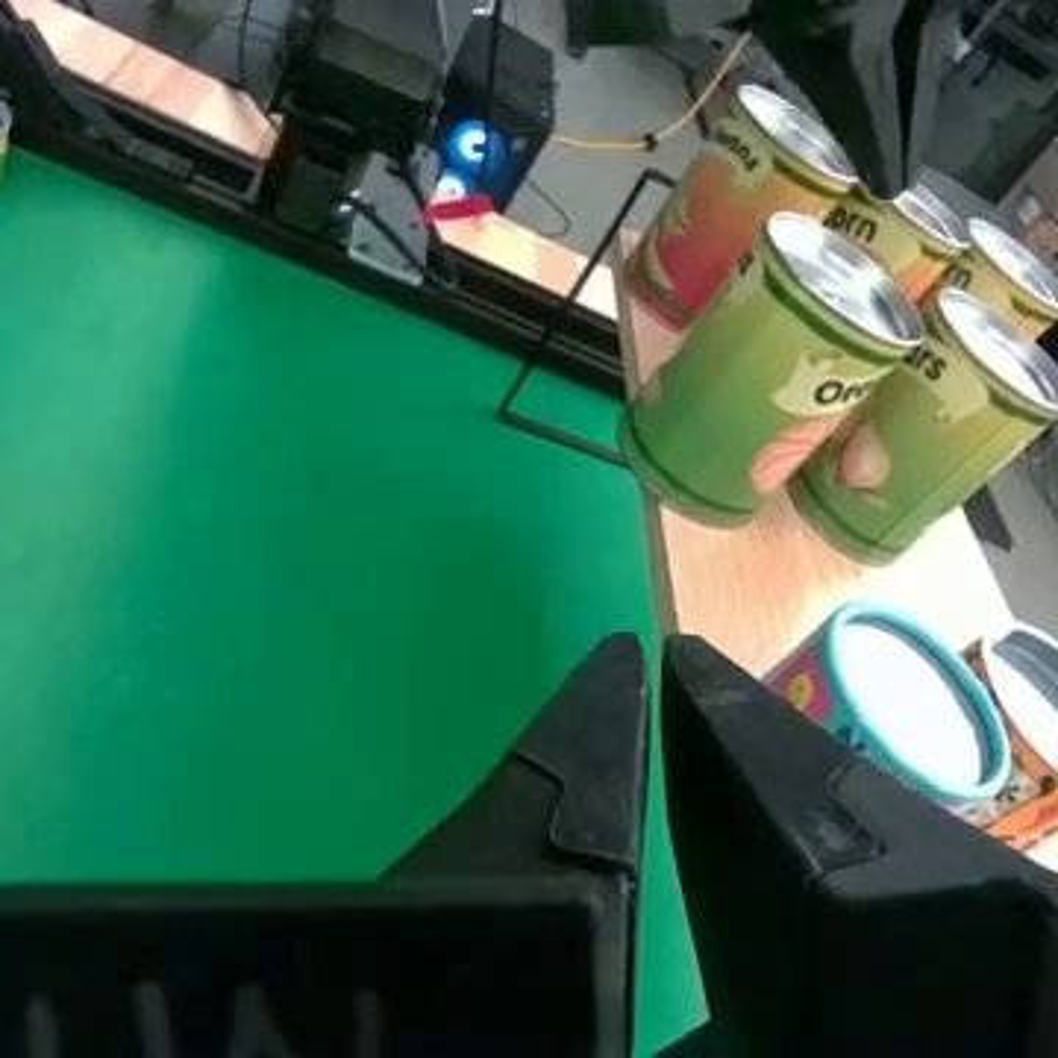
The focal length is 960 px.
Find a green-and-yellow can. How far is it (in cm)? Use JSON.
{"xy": [806, 333], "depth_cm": 31.8}
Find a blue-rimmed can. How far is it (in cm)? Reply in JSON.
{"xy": [877, 680], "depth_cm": 26.7}
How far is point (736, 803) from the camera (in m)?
0.07
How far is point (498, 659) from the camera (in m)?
0.47
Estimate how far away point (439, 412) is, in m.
0.57
